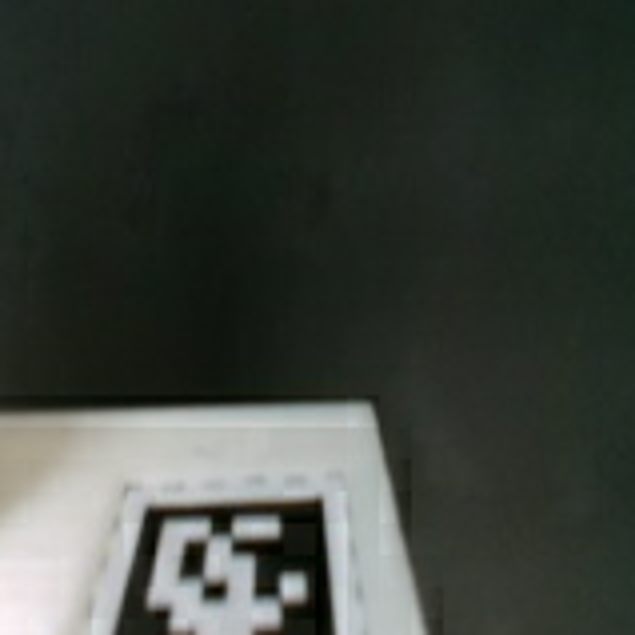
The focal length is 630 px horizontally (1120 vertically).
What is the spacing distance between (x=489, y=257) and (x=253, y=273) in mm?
50

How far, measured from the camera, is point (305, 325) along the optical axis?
0.14 m

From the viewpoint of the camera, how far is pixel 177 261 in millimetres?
130

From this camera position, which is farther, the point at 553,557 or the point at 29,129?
the point at 553,557

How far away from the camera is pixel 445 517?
0.15 metres

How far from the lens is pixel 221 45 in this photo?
0.12m

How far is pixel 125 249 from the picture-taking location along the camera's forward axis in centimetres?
12.9

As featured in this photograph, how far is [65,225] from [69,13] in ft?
0.08

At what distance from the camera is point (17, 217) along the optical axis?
12.7 cm

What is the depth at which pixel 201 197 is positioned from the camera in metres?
0.13

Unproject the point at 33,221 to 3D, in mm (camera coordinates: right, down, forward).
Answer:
(-58, -11, 127)

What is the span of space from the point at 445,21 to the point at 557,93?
0.02 metres

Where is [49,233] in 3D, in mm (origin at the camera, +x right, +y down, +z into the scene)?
(-55, -10, 128)

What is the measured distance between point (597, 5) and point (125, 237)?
0.10 meters

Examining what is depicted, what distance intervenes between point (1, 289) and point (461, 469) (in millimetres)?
102

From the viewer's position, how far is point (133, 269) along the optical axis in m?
0.13

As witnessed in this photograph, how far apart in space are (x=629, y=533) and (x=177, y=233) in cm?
11.0

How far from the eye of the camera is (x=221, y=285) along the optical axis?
132 millimetres

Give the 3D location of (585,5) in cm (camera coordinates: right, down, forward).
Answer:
(5.2, -3.4, 12.7)

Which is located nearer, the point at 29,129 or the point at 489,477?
the point at 29,129
